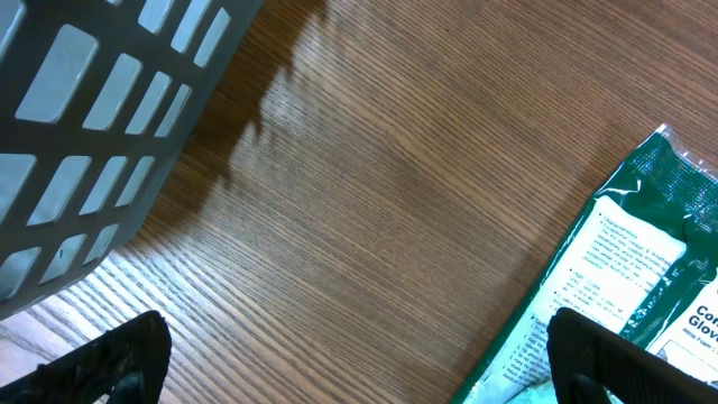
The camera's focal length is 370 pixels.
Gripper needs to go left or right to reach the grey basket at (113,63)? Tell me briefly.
Left, as far as I can tell.
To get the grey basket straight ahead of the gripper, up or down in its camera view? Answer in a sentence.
Shift up.
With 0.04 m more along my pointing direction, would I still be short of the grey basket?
Yes.
